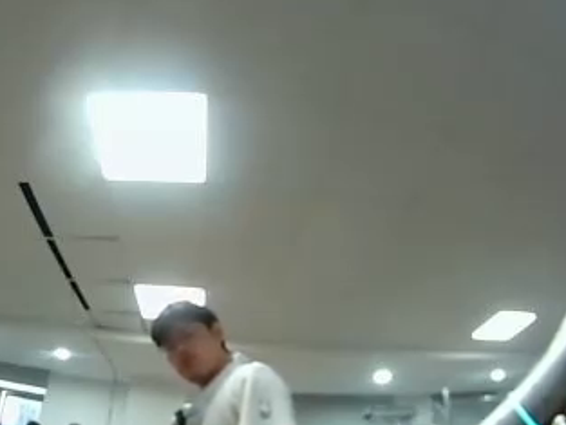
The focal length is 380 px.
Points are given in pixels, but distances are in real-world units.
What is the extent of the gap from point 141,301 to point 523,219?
10.699 feet

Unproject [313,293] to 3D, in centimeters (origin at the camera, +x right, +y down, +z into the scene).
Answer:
(26.8, 67.7, 319.6)

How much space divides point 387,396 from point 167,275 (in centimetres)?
382.6

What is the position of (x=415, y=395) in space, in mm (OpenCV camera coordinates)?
(2089, 2568, 5031)

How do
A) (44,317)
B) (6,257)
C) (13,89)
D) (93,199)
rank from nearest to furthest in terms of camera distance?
(13,89), (93,199), (6,257), (44,317)

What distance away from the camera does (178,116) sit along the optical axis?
1793 millimetres

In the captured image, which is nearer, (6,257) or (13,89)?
(13,89)

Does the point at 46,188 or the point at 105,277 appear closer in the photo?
the point at 46,188

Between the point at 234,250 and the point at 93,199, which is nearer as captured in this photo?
the point at 93,199

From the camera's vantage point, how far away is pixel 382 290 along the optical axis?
10.530 feet

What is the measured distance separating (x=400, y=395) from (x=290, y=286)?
10.559ft

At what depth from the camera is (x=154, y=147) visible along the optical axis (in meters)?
1.913

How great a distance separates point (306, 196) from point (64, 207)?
1560 mm

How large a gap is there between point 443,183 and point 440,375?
138.30 inches

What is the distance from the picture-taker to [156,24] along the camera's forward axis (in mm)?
1471

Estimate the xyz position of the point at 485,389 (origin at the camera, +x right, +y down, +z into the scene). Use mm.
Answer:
(3477, 2615, 5180)

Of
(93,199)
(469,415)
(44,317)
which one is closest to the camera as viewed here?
(93,199)

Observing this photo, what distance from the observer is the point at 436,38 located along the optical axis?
1.588 metres

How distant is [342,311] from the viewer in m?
3.467

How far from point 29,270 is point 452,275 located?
143.10 inches

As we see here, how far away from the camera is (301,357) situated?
395.4 cm

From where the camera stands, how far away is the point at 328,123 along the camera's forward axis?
77.56 inches

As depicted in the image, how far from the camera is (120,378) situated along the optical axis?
435.3 centimetres
